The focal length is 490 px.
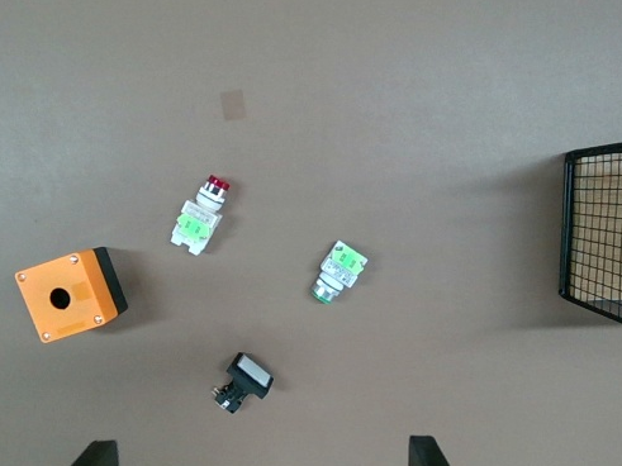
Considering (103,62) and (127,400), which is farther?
(127,400)

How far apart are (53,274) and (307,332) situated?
27.0cm

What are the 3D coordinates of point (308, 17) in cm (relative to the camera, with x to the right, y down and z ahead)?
(-0.3, -22.1, 51.6)

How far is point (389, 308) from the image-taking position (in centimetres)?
54.4

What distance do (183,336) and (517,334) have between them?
37.6 cm

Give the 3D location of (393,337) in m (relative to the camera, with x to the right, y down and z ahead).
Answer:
(0.092, 0.118, 0.547)

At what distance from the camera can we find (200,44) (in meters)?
0.518

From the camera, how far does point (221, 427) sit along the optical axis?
0.558 metres

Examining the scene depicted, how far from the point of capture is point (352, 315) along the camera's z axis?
545 millimetres

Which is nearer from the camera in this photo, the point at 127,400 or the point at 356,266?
the point at 356,266

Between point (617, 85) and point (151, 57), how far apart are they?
0.485m

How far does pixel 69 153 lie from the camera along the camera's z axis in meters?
0.529

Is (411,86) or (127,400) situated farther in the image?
(127,400)

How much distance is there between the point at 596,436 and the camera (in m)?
0.558

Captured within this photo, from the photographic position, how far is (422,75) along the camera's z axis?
521 mm

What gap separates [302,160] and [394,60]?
0.457 ft

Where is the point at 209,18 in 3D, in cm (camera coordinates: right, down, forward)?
(-10.5, -22.1, 51.6)

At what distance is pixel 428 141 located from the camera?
527mm

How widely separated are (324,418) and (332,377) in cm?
5.1

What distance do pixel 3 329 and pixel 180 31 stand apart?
1.280 feet

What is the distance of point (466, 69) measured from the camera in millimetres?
520
